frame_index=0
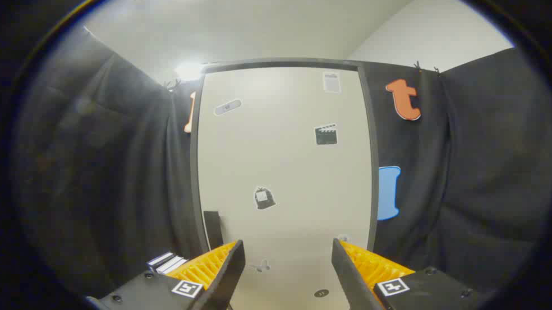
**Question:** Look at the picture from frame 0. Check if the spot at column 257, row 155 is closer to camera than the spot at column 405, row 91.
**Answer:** Yes.

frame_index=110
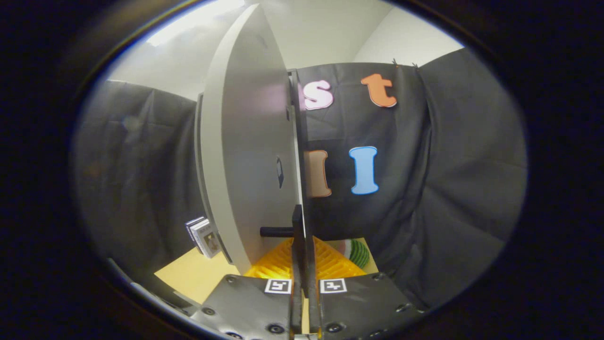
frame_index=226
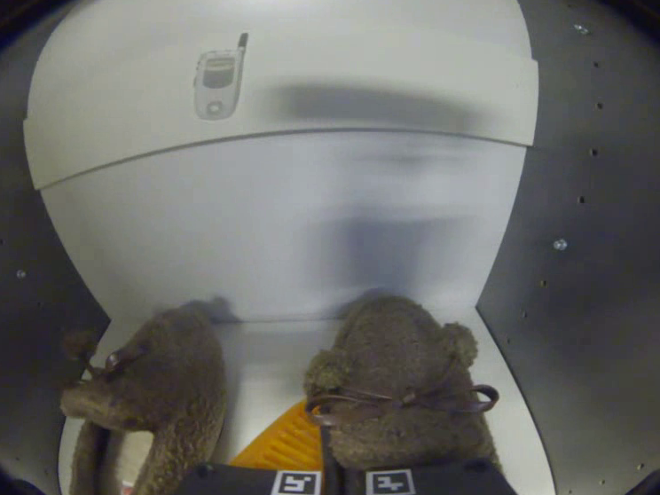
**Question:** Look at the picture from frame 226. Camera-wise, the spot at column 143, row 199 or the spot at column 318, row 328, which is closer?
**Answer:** spot at column 143, row 199

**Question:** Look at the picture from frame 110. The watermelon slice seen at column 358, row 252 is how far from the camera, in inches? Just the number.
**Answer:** 24.4

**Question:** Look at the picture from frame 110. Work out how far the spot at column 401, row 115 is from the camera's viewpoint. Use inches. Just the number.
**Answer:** 26.7

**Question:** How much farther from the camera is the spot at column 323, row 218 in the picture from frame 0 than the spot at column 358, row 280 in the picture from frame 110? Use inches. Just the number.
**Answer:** 9.9

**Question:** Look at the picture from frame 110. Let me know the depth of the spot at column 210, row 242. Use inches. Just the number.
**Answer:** 27.1

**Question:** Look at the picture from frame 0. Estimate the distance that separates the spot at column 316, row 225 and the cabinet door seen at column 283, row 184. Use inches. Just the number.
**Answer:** 4.3

